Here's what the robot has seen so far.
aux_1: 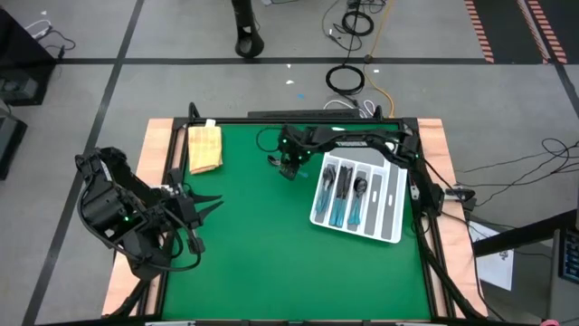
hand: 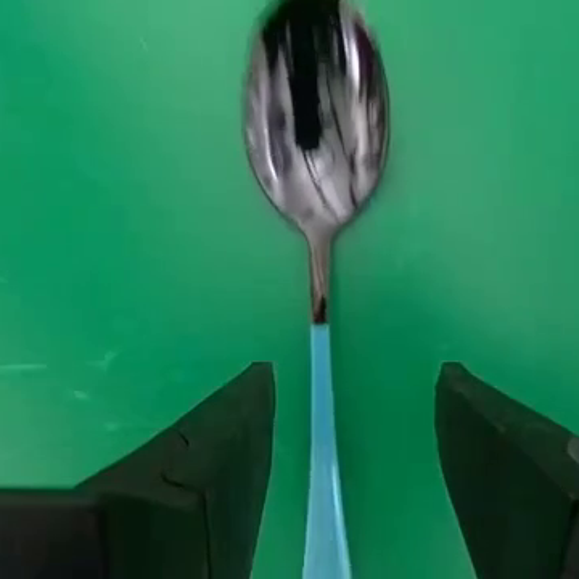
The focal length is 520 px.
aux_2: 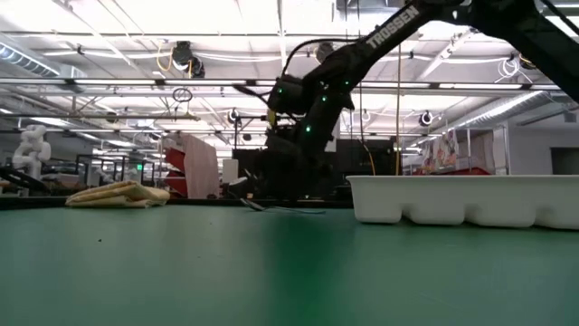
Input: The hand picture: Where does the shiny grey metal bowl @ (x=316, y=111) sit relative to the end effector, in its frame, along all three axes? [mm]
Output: 8 millimetres left / 53 millimetres up / 28 millimetres forward
